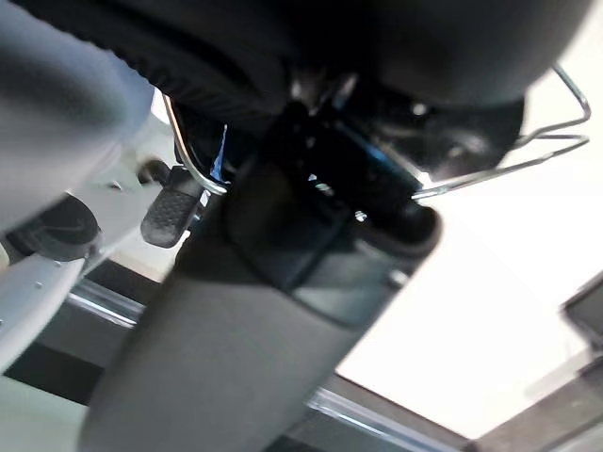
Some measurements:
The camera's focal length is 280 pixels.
Input: What is the depth value of the spot at pixel [437, 261]? (in millimetres) Answer in JSON.
Output: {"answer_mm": 700}
Input: How far does the camera sit from the spot at pixel [354, 364]? (in millimetres) Answer in JSON.
Output: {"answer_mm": 849}
Input: Depth reading at the spot at pixel [131, 311]? (in millimetres) Answer in JSON.
Output: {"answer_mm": 566}
Input: At what distance from the camera does the spot at pixel [83, 397] appear? (in millimetres) Answer in JSON.
Output: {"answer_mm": 620}
Input: Range to the spot at pixel [13, 375]? (in millimetres) Answer in JSON.
Output: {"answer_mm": 572}
Input: How far into the scene is the spot at pixel [528, 136], counting from the camera? (in millimetres) Answer in JSON.
Output: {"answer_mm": 580}
Input: Camera distance of the spot at pixel [402, 300]? (in millimetres) Answer in JSON.
Output: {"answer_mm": 749}
Input: The spot at pixel [437, 261] and the spot at pixel [131, 311]: distance? (in millimetres) Answer in JSON.
Output: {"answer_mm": 696}
